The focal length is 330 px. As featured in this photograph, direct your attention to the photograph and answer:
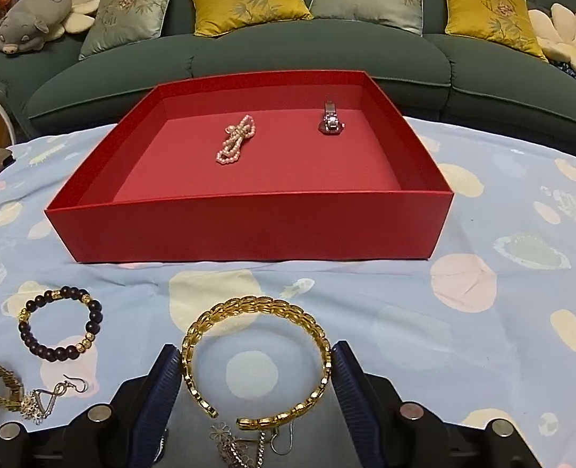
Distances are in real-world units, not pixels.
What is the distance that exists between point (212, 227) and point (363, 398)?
0.12 m

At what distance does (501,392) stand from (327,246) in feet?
0.41

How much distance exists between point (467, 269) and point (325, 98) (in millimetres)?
253

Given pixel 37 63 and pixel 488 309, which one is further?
pixel 37 63

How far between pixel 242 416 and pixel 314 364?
42mm

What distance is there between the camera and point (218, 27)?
97.3 cm

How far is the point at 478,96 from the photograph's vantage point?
72.1 cm

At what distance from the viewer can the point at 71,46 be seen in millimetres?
1035

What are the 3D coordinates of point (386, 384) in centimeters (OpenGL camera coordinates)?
(3.2, -4.6, -9.1)

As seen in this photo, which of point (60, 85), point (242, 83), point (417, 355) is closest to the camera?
point (417, 355)

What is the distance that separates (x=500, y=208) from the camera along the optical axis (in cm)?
22.7

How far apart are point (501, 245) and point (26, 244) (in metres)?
0.38

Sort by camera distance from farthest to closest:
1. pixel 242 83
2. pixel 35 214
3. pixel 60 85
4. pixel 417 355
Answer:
pixel 60 85
pixel 242 83
pixel 35 214
pixel 417 355

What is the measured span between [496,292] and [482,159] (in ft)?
0.56

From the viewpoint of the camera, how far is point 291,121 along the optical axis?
33.7 centimetres

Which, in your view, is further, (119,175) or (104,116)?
(104,116)

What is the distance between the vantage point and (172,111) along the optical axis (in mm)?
359

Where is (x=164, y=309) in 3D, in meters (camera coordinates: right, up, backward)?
(-0.068, -0.041, -0.169)

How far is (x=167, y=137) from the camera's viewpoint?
1.083ft

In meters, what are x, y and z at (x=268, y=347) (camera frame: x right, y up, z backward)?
(-0.009, -0.055, -0.152)

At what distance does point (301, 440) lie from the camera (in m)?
0.12

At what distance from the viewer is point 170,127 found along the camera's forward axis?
35.0 cm
